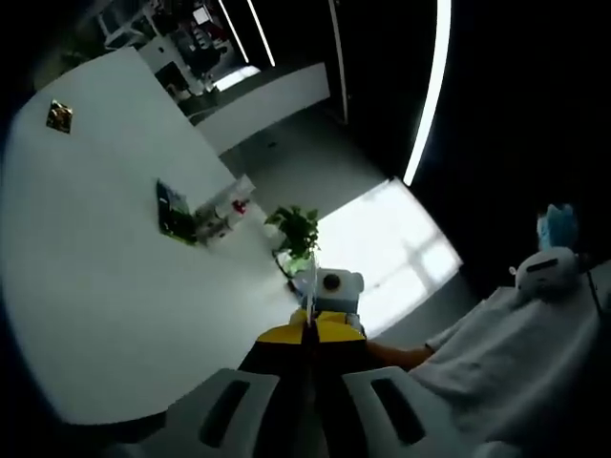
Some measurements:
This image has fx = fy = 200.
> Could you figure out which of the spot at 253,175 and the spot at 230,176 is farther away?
the spot at 253,175
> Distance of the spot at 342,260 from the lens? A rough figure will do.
9 feet
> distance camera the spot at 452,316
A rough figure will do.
7 feet
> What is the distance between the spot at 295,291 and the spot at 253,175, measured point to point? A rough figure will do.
9 feet
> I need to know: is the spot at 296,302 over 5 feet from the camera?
no
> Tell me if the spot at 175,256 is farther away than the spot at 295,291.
no
